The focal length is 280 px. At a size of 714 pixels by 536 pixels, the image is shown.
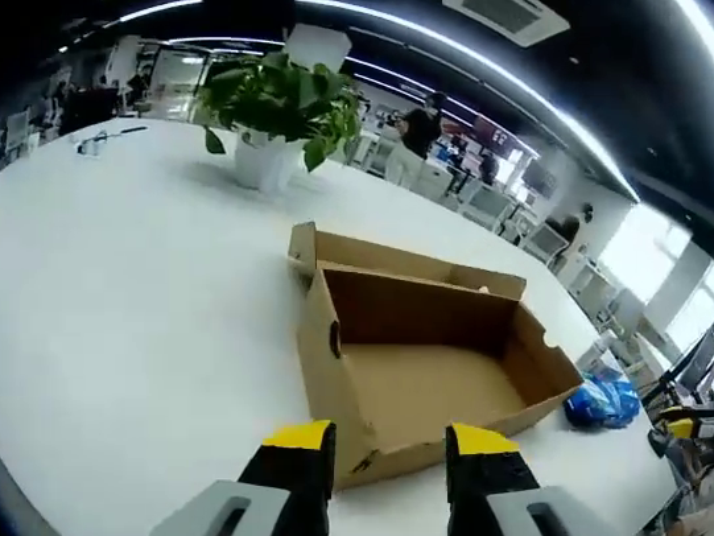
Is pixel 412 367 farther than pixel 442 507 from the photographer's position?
Yes

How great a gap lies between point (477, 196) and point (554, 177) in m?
1.598

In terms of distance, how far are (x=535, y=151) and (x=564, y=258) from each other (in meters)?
3.157

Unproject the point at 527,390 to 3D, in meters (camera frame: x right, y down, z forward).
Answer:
(0.226, 0.162, 0.296)

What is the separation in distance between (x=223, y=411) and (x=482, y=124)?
340.0 cm

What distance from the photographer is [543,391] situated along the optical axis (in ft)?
0.894

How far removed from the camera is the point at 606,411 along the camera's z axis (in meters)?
0.260

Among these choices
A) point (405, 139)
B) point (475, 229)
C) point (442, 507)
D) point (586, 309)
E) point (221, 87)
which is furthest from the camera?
point (586, 309)

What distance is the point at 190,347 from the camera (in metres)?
0.215

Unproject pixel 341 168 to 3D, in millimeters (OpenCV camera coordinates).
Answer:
(-63, -358, 957)

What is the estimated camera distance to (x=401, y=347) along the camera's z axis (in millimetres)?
313

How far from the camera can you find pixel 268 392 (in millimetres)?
212

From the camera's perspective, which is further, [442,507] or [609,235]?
[609,235]

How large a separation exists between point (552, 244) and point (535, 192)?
0.990 m

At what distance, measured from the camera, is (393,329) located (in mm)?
307

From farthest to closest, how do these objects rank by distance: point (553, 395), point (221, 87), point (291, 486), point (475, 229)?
point (475, 229) > point (221, 87) > point (553, 395) > point (291, 486)

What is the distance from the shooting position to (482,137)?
8.946 ft

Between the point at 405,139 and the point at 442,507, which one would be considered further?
the point at 405,139

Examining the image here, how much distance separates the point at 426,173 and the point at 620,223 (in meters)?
3.645

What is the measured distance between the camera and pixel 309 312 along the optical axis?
0.781ft

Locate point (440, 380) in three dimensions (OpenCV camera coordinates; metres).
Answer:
(0.093, 0.128, 0.287)

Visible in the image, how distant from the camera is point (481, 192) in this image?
239.3 cm

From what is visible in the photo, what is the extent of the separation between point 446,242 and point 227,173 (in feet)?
1.905
